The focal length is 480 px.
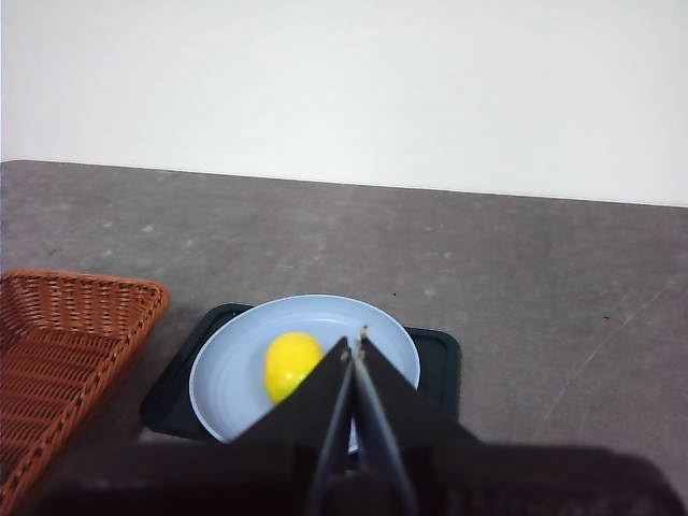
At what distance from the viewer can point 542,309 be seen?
537mm

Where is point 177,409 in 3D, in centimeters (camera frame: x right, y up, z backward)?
(-15.1, -13.2, -42.2)

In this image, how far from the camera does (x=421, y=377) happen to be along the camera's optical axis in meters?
0.450

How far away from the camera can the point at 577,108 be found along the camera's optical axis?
2.272 ft

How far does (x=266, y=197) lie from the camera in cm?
78.1

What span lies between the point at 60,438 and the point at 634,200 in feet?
2.567

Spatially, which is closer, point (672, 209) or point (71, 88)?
point (672, 209)

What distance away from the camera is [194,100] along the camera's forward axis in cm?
80.3

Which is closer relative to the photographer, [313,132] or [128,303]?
[128,303]

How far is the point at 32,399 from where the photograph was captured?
0.426 m

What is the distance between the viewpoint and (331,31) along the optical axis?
0.706 metres

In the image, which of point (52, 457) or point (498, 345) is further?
point (498, 345)

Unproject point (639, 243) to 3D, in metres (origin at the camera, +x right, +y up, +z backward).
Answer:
(0.380, 0.017, -0.647)

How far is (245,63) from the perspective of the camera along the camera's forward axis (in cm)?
75.5

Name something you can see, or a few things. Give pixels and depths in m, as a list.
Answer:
- plate (232, 375): 0.442 m
- lemon (292, 364): 0.389 m

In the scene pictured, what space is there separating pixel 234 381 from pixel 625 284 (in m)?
0.452

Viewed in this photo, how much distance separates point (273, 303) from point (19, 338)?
0.838ft

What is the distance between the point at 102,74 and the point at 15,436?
632 mm
